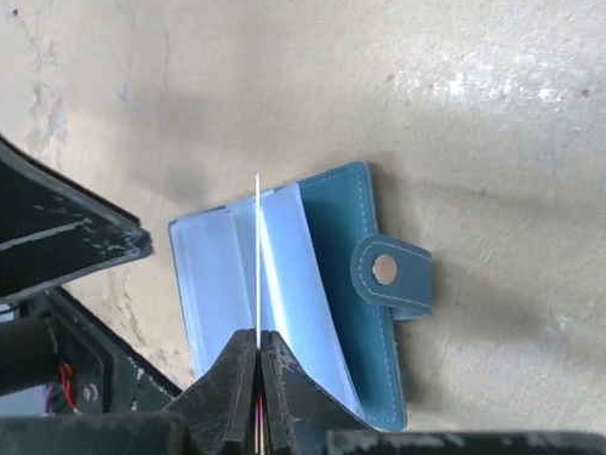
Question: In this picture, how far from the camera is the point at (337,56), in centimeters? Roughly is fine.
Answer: Roughly 22 cm

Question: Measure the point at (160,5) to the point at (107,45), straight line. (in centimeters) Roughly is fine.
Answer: Roughly 7 cm

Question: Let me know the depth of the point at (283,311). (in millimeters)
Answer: Roughly 222 mm

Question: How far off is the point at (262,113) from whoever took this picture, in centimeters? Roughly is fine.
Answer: Roughly 25 cm

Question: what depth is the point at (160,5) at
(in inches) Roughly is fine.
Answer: Roughly 12 in

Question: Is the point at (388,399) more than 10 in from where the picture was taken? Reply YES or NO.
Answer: NO

